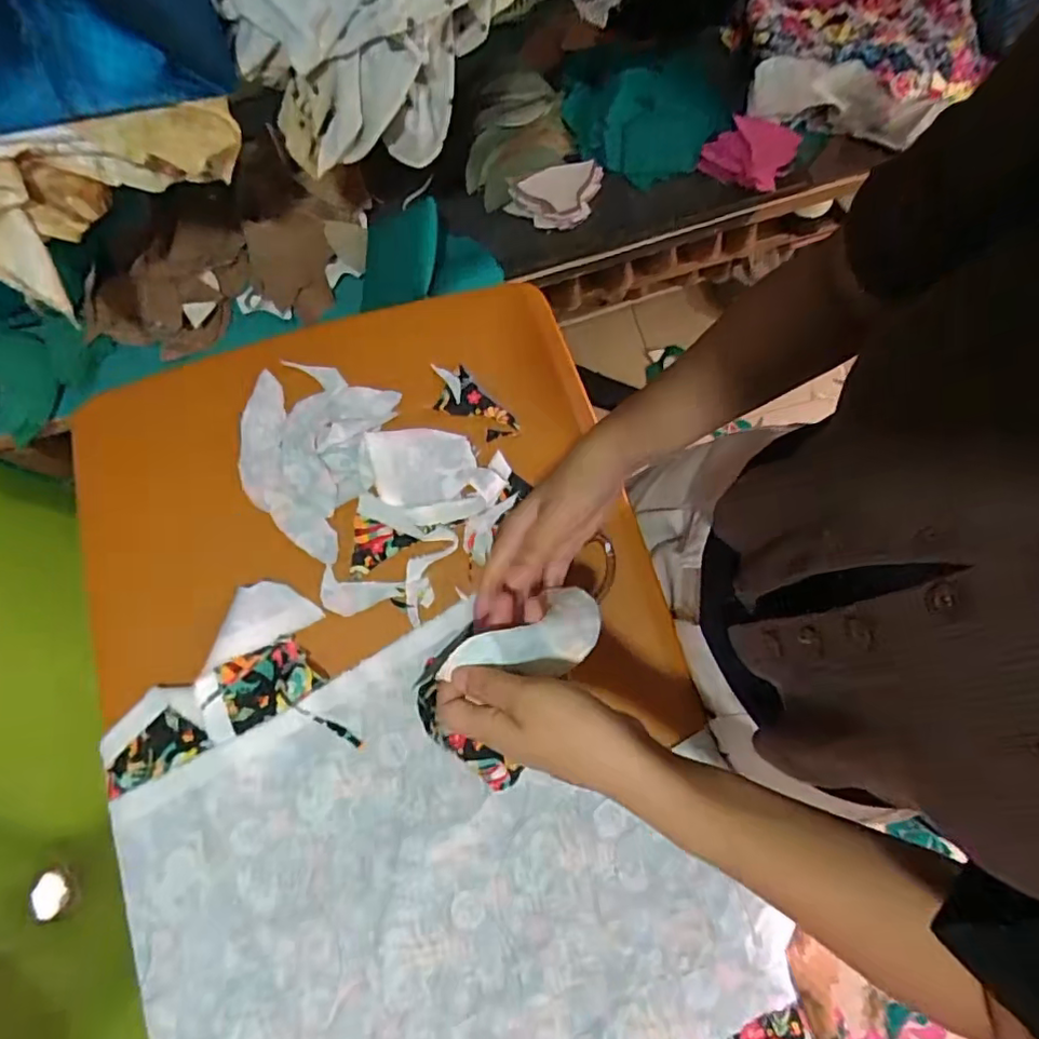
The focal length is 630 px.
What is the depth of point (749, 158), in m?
0.724
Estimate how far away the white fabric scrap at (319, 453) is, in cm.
57.9
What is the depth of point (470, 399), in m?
0.588
